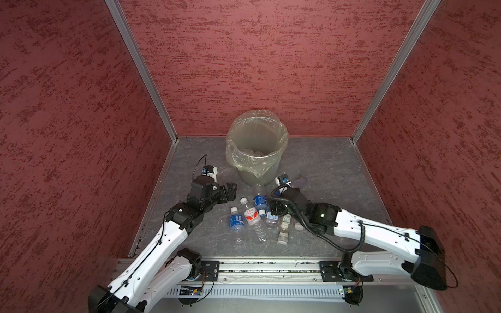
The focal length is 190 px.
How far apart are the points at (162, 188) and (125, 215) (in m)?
0.22
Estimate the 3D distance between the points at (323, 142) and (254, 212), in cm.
66.9
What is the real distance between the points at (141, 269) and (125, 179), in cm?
51.5
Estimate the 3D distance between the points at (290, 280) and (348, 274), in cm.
22.1
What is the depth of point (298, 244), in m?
0.83
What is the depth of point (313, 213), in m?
0.58
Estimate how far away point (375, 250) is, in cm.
81.9
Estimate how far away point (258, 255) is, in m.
0.80
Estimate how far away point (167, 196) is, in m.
0.98
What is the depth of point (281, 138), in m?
0.87
